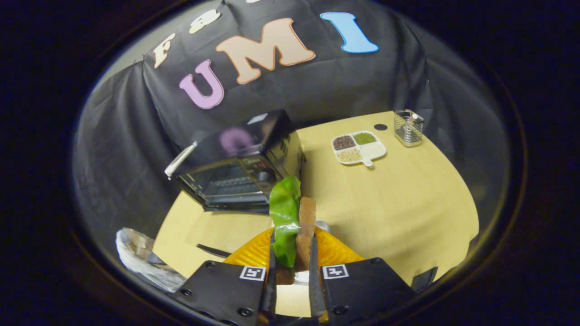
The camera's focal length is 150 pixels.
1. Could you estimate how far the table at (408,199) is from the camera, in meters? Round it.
Approx. 0.24 m
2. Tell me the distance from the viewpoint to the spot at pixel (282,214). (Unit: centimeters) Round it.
Approx. 11 cm
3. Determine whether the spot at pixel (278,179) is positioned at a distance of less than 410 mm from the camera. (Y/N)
Y
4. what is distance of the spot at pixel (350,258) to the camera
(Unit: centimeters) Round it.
Approx. 8 cm
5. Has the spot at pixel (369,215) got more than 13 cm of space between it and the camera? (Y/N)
Y
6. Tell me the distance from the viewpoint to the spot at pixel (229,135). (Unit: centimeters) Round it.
Approx. 36 cm
